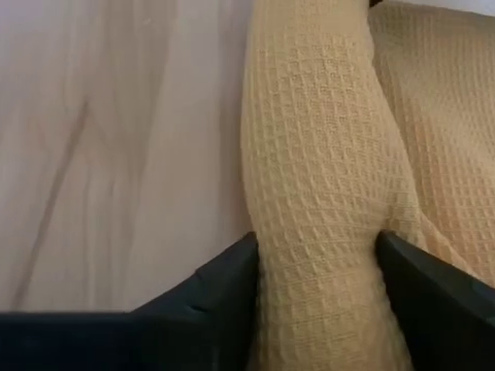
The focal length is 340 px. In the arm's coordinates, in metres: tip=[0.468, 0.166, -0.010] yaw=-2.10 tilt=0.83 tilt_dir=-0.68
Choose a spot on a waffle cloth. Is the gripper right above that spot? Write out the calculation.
Waffle cloth: pixel (430, 124)
Spot straight below the gripper: (322, 243)
Gap right in the image: about 0.051 m
Gap up in the image: about 0.055 m
Image right, in the arm's axes = (cos(yaw), sin(yaw)) = (cos(-2.10), sin(-2.10)) = (-0.505, -0.863)
Image up, in the arm's axes = (-sin(yaw), cos(yaw)) = (0.863, -0.505)
Move = gap right * image right + gap up * image up = 0.051 * (-0.505, -0.863) + 0.055 * (0.863, -0.505) = (0.022, -0.072) m
New position = tip + move = (0.468, 0.166) + (0.022, -0.072) = (0.490, 0.094) m
Distance to move = sqrt(0.022^2 + (-0.072)^2) = 0.075 m
Lined up (within 0.02 m)? 0.075 >= 0.02, so no
